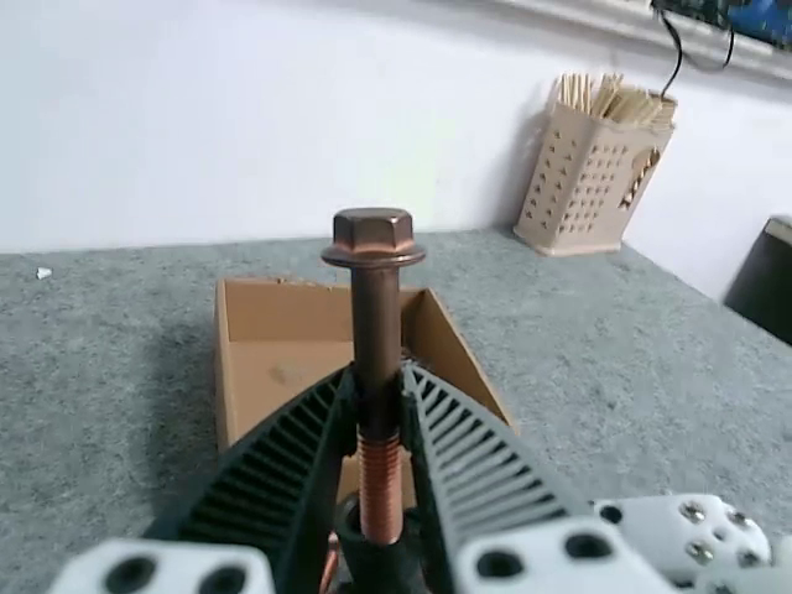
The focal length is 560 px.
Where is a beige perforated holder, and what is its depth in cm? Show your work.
Location: (595, 167)
Endpoints: (568, 254), (612, 122)
Size in the image = √((612 − 568)² + (254 − 122)²) = 139 px
Physical size ≈ 16.0 cm
Depth = focal length × physical size ÷ size in the image = 560 × 16.0 ÷ 139 = 64.5 cm
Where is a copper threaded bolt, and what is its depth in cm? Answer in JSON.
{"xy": [373, 238], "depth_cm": 10.6}
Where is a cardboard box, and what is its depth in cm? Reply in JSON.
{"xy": [285, 333], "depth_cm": 40.1}
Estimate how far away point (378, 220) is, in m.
0.10
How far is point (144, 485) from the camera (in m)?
0.28
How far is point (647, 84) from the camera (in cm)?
70.9
